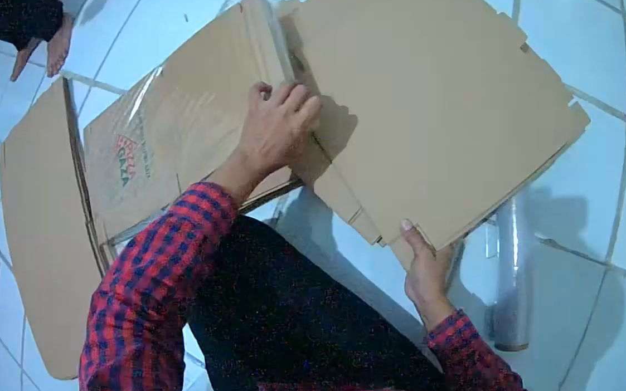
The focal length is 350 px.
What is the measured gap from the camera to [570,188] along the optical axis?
19.41 inches

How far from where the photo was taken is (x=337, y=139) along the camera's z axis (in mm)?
502

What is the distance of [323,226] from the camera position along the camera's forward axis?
1.903 ft

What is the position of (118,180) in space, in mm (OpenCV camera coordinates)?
(-384, -24, 601)

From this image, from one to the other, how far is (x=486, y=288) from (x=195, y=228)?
1.534ft

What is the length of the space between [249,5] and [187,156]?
0.887 feet

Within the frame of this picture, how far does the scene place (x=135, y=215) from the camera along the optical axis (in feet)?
1.869

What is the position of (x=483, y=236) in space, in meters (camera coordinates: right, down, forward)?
(0.293, 0.074, 0.540)

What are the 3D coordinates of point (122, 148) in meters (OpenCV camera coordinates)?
(-0.380, -0.088, 0.605)

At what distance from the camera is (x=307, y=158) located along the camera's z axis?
515mm

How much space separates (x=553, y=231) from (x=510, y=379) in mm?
284

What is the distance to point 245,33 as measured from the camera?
1.604ft

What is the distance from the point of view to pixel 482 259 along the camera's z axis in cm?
53.3

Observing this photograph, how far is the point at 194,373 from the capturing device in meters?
0.575

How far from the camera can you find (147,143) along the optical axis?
0.573 metres
